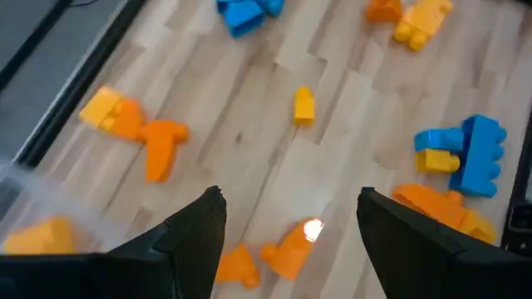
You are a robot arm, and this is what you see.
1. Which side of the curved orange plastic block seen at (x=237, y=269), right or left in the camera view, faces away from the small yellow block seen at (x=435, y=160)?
Left.
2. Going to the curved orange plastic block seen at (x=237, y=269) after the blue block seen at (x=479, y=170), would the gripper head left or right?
Left.
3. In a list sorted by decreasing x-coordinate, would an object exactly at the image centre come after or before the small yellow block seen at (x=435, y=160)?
After.
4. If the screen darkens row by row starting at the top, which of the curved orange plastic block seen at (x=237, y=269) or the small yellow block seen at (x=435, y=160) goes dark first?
The small yellow block.
